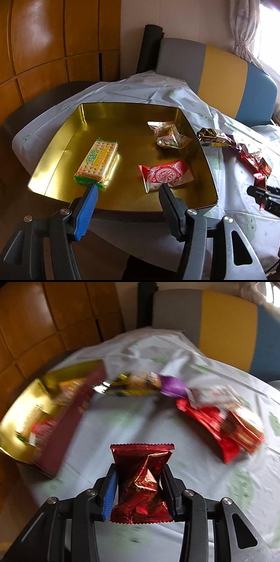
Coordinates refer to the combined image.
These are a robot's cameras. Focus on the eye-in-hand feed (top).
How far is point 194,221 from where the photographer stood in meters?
0.063

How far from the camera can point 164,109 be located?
34.6cm

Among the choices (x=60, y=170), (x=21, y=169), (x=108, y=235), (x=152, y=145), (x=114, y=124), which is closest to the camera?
(x=108, y=235)

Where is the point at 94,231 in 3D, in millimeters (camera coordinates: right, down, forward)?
(-70, 148, 167)

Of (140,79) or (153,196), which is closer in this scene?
(153,196)

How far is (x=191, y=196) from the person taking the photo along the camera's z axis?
200 mm

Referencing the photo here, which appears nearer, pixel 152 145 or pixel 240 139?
pixel 152 145

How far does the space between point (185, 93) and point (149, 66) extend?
0.692 m

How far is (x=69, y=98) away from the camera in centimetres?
48.3

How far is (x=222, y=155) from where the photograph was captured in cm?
29.0

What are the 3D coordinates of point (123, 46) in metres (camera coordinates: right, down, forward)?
(-0.156, -1.043, 1.198)

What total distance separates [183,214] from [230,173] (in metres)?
0.255

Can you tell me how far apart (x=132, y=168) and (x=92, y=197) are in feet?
0.497

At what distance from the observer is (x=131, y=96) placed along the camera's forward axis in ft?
1.606

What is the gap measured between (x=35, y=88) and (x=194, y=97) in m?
0.858

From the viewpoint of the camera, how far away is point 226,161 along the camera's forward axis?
10.84 inches

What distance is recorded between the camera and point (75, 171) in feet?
0.727

